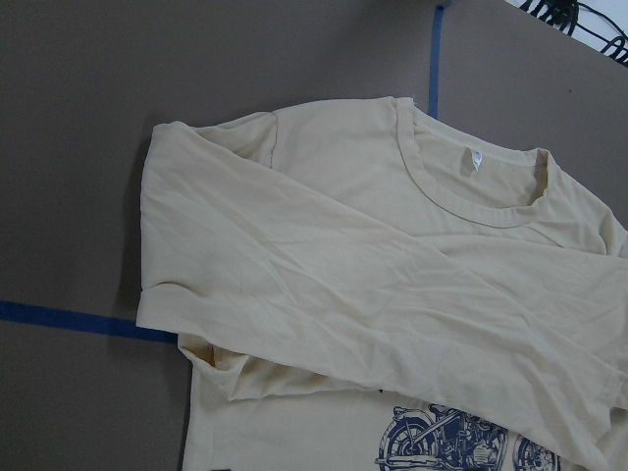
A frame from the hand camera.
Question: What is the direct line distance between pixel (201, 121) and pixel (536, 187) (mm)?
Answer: Pixel (201, 121) and pixel (536, 187) sit about 320 millimetres from each other.

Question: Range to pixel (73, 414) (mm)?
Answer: The distance from the camera to pixel (73, 414) is 244 millimetres.

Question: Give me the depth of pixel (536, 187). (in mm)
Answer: The camera's distance to pixel (536, 187) comes out to 442 millimetres.

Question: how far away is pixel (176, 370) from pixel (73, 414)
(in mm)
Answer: The actual distance between pixel (73, 414) and pixel (176, 370) is close to 57 millimetres.

